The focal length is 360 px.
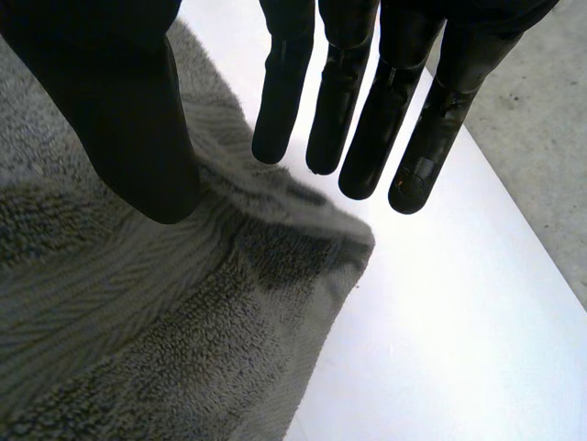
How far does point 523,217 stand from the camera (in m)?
0.547

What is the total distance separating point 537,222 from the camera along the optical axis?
1.815 feet

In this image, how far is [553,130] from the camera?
0.514 metres

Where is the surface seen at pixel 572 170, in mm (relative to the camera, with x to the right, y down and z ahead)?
(403, -67, 510)

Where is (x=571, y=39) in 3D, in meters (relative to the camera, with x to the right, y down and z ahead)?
(0.377, -0.239, 0.480)

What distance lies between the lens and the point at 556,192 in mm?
528

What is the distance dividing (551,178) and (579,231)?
86 mm

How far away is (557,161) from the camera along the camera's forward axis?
51.9cm

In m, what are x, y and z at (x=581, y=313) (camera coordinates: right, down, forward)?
(0.418, 0.138, 0.514)

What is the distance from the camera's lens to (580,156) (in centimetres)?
50.2

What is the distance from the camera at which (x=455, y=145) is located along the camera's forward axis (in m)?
0.506

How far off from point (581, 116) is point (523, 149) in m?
0.078

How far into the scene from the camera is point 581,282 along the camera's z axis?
0.534m

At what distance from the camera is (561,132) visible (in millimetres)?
509
